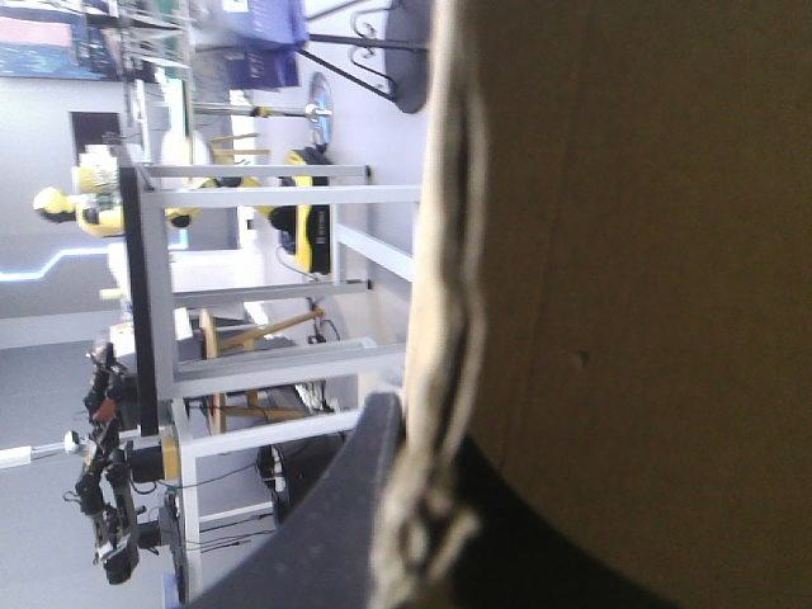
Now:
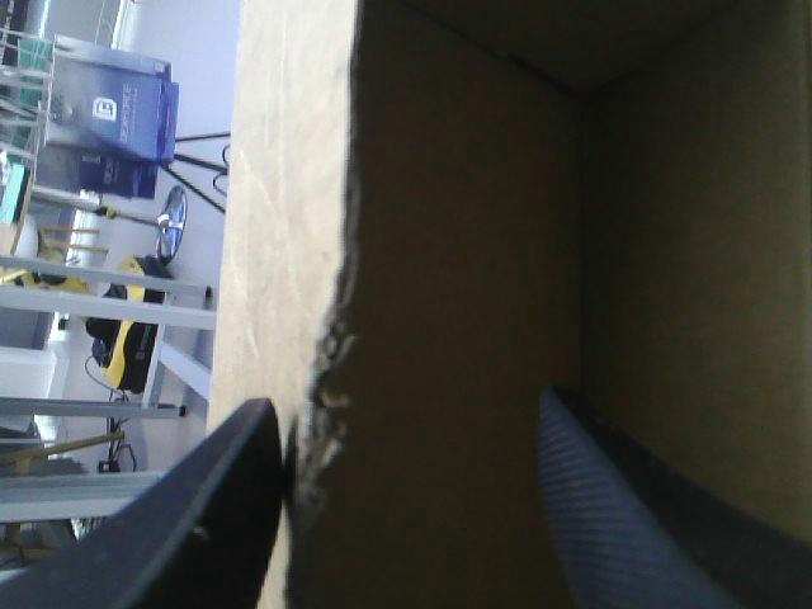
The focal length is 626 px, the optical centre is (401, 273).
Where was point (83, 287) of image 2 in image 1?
[257, 183]
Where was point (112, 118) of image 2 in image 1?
[244, 10]
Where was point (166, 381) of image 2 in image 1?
[349, 258]
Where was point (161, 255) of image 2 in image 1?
[317, 144]
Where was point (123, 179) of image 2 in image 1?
[268, 70]
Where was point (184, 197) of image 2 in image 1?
[325, 83]
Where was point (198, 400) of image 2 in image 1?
[382, 272]
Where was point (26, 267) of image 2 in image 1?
[206, 174]
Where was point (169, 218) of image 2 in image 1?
[316, 107]
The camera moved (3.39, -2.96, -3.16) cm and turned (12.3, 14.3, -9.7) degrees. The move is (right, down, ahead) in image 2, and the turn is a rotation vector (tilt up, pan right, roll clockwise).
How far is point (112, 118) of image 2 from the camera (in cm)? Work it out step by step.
Match in image 1: (244, 10)
Lens distortion: small
With the camera's turn undone = (244, 10) rotated by (-12.3, -14.3, 9.7) degrees = (120, 106)
Disparity in y = 106 - 118 = -12 px
Pixels from centre = 106 - 273 = -167 px
Depth = (focal length * move down - pixels from centre * move ahead) / disparity = (626 * (-2.96) - (-167) * (-3.16)) / (-12) = (-1852.96 - 527.72) / (-12) = -2380.68 / (-12) = 198.4 cm
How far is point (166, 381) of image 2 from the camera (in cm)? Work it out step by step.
Match in image 1: (349, 258)
Lens distortion: small
With the camera's turn undone = (349, 258) rotated by (-12.3, -14.3, 9.7) degrees = (174, 374)
Disparity in x = 174 - 166 = 8 px, too small to triangulate
Depth ≈ 304.8 cm
